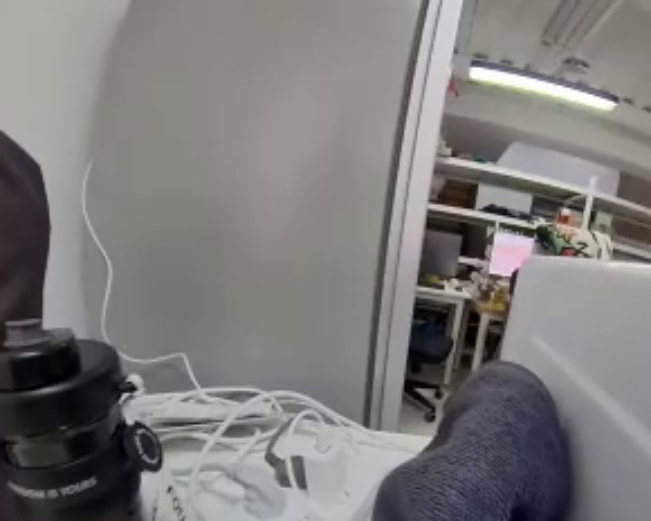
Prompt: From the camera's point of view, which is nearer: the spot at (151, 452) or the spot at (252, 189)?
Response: the spot at (151, 452)

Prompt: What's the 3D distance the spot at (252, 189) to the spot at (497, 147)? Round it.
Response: 3.93 m

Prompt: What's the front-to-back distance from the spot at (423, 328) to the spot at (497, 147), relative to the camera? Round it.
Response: 1.62 m

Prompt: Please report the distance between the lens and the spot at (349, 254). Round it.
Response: 0.53 m

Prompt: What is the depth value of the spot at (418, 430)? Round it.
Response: 1.83 m

